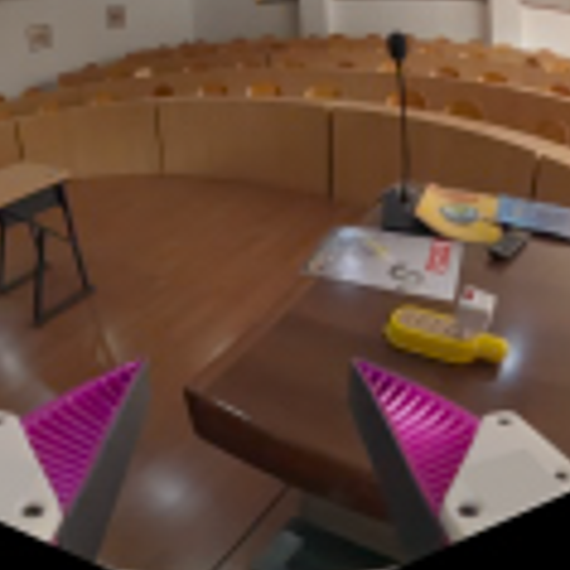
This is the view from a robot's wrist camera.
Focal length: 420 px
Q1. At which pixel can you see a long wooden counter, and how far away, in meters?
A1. column 243, row 142, 3.49 m

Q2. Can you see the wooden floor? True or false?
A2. true

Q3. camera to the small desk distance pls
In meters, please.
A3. I'd estimate 1.81 m.

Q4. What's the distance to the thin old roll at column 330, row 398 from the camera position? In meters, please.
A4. I can't find the thin old roll in this picture.

